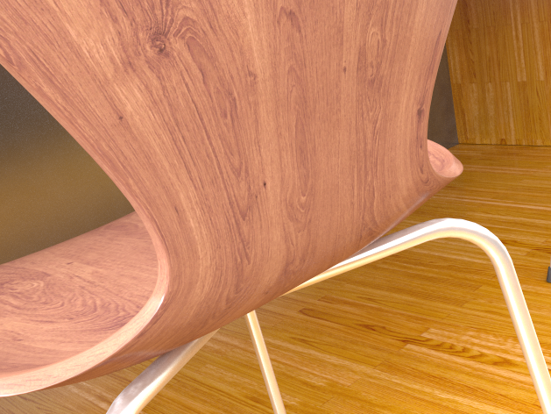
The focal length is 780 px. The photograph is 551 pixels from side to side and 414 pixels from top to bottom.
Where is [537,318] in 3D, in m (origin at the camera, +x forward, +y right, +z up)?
(1.10, 0.37, -0.16)

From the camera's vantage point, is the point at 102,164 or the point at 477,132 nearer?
the point at 102,164

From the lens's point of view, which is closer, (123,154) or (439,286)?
(123,154)

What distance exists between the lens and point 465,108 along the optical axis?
209 centimetres

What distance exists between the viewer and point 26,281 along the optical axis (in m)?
0.51

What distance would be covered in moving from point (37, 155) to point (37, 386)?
107 cm

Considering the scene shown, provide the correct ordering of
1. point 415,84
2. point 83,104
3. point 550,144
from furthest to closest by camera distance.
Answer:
point 550,144 > point 415,84 > point 83,104

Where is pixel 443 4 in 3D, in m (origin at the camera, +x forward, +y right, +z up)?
(0.42, 0.09, 0.11)

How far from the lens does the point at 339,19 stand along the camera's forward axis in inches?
13.9

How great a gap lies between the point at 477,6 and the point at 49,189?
3.91ft

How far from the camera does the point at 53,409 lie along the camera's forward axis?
1.12 metres

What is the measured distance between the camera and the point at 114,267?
0.51 m

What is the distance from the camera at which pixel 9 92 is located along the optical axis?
1282 millimetres

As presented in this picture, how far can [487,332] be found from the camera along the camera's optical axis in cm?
109

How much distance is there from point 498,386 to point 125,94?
2.59ft

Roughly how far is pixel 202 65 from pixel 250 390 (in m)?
0.82

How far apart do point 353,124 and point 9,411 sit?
93cm

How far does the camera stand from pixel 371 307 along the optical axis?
1.24 meters

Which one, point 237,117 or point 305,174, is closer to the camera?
point 237,117

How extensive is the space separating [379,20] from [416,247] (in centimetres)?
111

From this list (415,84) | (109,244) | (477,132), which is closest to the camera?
(415,84)

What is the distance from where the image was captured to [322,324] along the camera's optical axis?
47.9 inches

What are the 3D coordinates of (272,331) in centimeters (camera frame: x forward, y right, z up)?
(123, 0, -20)
